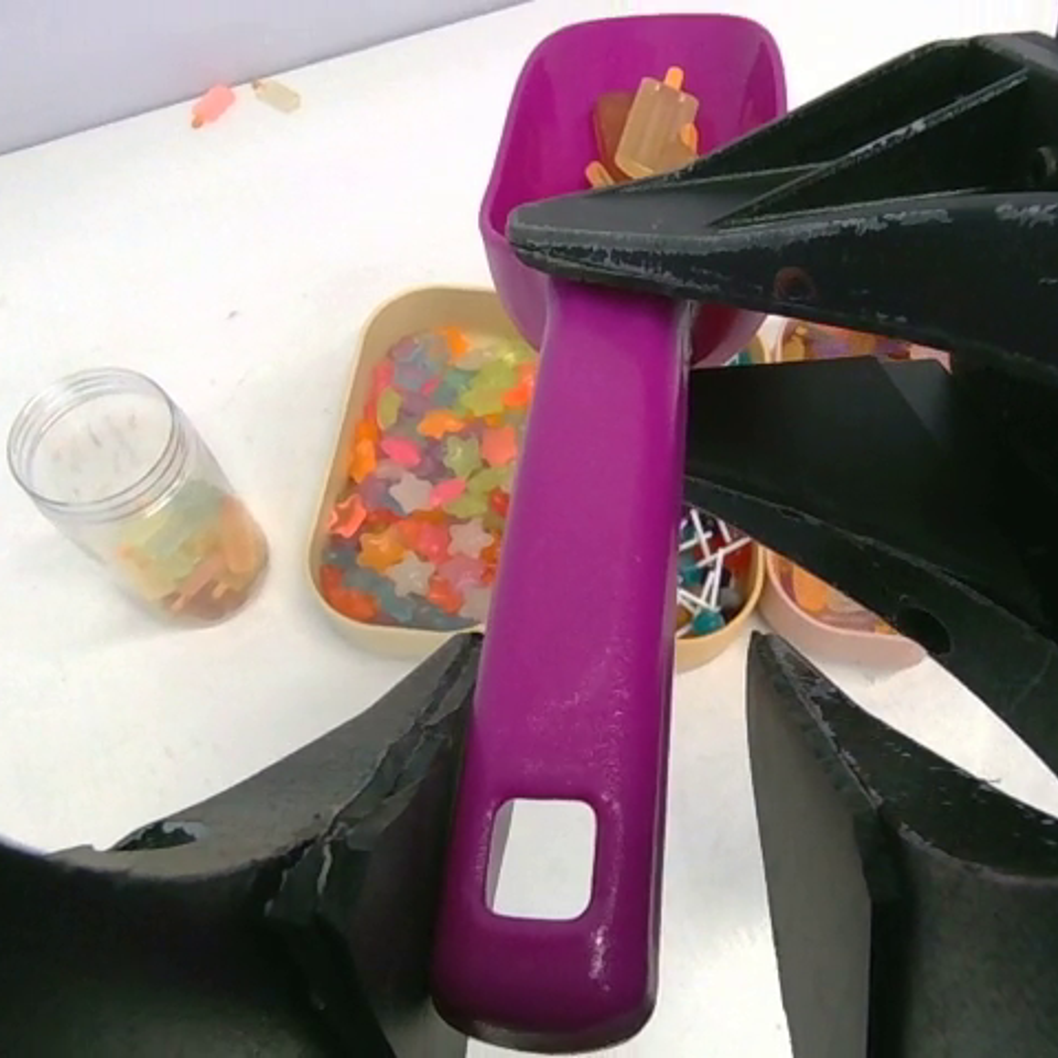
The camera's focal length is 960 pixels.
Operator: Tell me the distance from the camera to the scoop. I need it in centimeters.
Robot: Roughly 9.1 cm.
Operator: How far into the scene is the outer beige tray at (439, 307), counting from the camera? I need it in centimeters.
Robot: Roughly 50.1 cm.
Operator: Looking at the jar, how wide is it? I need it in centimeters.
Robot: Roughly 6.1 cm.
Operator: how big is the jar lengthwise
I need it in centimeters.
Robot: Roughly 12.7 cm.
